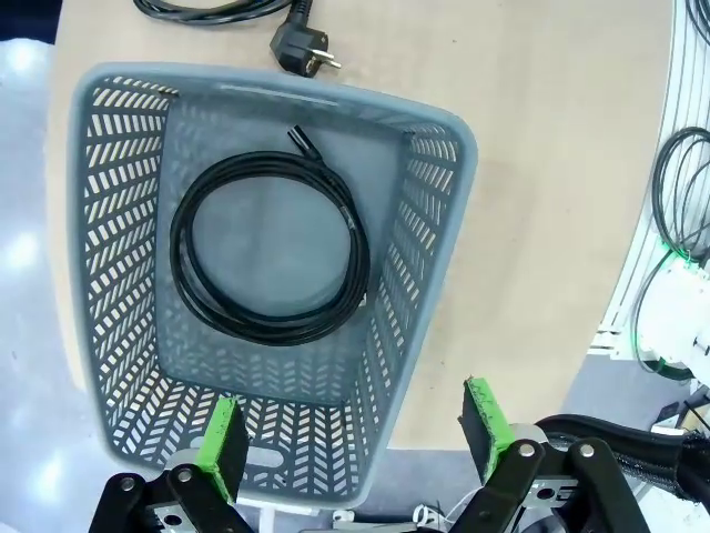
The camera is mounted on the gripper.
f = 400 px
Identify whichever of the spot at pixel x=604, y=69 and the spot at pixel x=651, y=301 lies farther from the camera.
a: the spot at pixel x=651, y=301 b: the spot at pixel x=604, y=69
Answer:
a
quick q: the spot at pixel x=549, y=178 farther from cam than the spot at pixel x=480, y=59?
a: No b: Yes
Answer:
b
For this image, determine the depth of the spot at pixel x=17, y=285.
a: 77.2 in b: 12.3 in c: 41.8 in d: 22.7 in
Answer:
c
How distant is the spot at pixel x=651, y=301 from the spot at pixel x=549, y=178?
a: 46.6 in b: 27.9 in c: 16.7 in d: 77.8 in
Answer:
c
